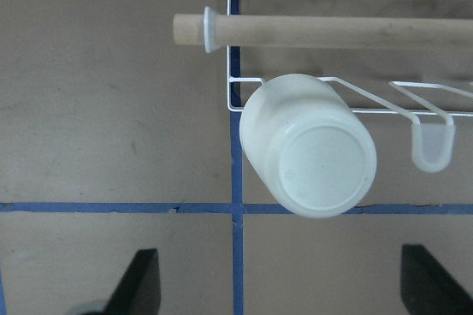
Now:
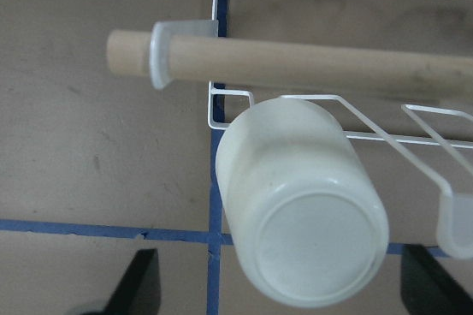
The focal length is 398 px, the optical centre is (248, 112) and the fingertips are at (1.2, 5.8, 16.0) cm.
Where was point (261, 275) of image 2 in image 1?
[284, 191]
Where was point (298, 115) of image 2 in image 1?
[304, 82]
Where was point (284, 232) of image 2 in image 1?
[299, 157]
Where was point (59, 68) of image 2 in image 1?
[100, 68]
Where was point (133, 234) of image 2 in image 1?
[167, 208]
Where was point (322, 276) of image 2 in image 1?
[329, 191]
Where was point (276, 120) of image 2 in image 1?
[287, 86]
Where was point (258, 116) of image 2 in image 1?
[272, 86]
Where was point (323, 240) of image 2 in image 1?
[328, 162]
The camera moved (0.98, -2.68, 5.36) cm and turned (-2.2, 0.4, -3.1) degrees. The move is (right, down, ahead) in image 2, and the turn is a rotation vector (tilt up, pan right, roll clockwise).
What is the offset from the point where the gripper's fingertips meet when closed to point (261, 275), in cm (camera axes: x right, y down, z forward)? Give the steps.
In image 1: (284, 191)
Lens distortion: small
Without the rotation = (284, 191) rotated by (2.2, -0.4, 3.1) degrees = (277, 177)
Parallax in y = 177 − 275 = -98 px
Pixels from centre = 177 − 112 = 65 px
Depth = (focal length × move down − pixels from centre × move ahead) ÷ parallax = (398 × (-2.68) − 65 × 5.36) ÷ (-98) = (-1066.64 − 348.4) ÷ (-98) = -1415.04 ÷ (-98) = 14.4 cm
Right of the camera = (x − centre x) × depth ÷ focal length = (261 − 248) × 14.4 ÷ 398 = 0.5 cm
Down from the camera = (y − centre y) × depth ÷ focal length = (275 − 112) × 14.4 ÷ 398 = 5.9 cm
From the fingertips = (right, down, depth) − fingertips = (0.5, 5.9, 14.4) − (1.2, 5.8, 16.0) = (-0.7, 0.1, -1.6) cm
If I closed now, would that point be between the fingertips? yes
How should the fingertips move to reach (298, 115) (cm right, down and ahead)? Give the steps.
In image 1: (304, 82)
Lens distortion: small
Without the rotation = (304, 82) rotated by (2.2, -0.4, 3.1) degrees = (303, 70)
Parallax in y = 70 − 115 = -45 px
Pixels from centre = 70 − 112 = -42 px
Depth = (focal length × move down − pixels from centre × move ahead) ÷ parallax = (398 × (-2.68) − (-42) × 5.36) ÷ (-45) = (-1066.64 − (-225.12)) ÷ (-45) = -841.52 ÷ (-45) = 18.7 cm
Right of the camera = (x − centre x) × depth ÷ focal length = (298 − 248) × 18.7 ÷ 398 = 2.3 cm
Down from the camera = (y − centre y) × depth ÷ focal length = (115 − 112) × 18.7 ÷ 398 = 0.1 cm
From the fingertips = (right, down, depth) − fingertips = (2.3, 0.1, 18.7) − (1.2, 5.8, 16.0) = (1.1, -5.7, 2.7) cm
If I closed now, would that point be between the fingertips? no
